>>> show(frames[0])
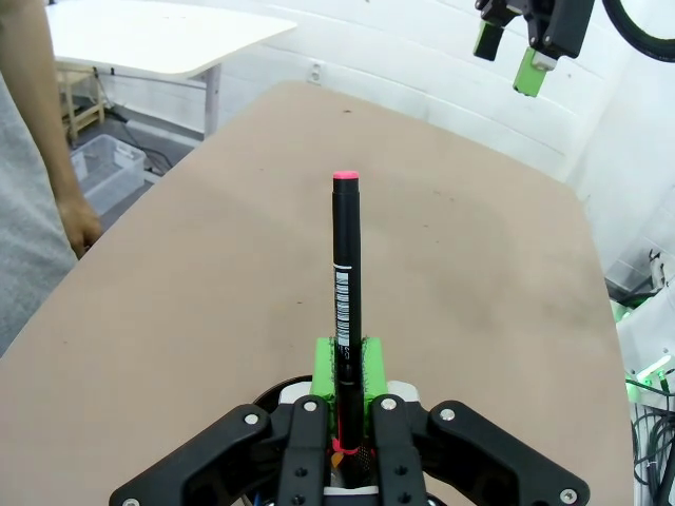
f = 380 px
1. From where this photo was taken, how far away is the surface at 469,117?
1.449 m
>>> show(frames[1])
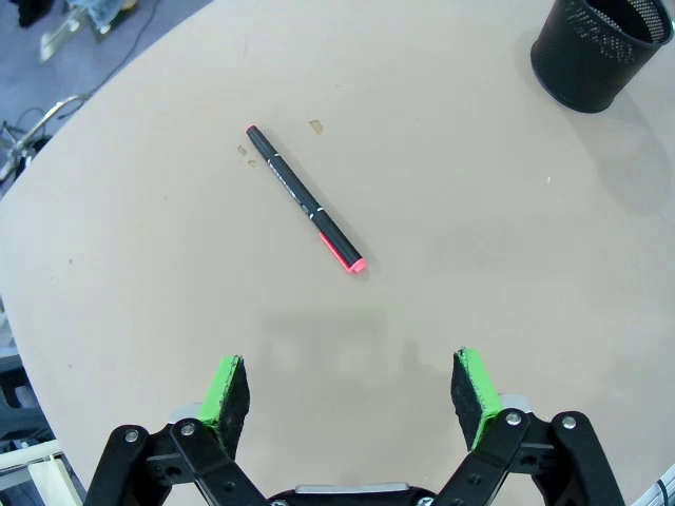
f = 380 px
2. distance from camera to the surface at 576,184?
0.233 m
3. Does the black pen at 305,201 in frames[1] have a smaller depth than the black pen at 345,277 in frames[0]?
Nope
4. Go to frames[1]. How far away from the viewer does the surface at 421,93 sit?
0.257 m
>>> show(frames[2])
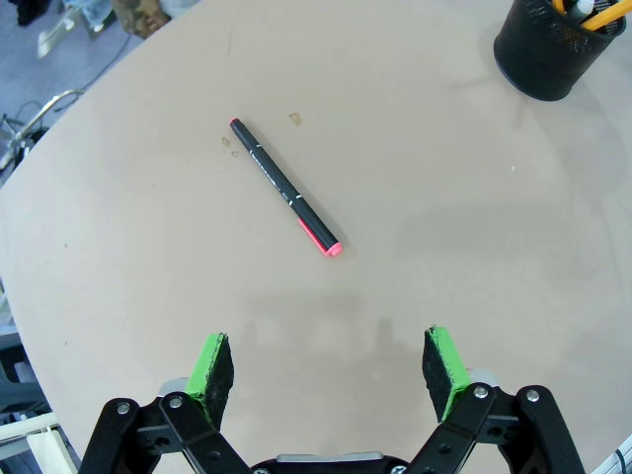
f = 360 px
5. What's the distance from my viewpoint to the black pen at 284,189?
0.252 m
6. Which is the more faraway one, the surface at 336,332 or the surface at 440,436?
The surface at 336,332
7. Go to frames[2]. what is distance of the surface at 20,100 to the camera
1.491 m
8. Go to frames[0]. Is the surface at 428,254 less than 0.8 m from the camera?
Yep
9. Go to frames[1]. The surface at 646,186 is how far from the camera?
0.223 m
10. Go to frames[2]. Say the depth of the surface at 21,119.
1.459 m
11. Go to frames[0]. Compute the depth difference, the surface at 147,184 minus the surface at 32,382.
1.451 m
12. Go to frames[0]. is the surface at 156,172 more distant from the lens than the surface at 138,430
Yep
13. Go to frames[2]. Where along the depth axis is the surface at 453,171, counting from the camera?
0.243 m
